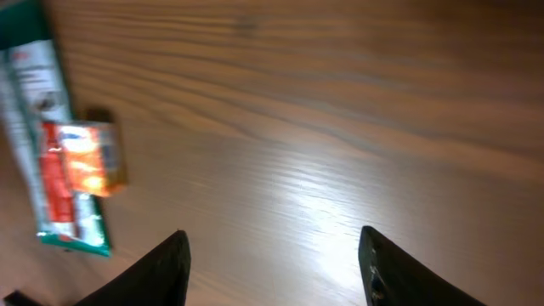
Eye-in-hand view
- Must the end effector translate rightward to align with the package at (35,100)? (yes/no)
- no
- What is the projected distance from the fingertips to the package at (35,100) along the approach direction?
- 0.233 m
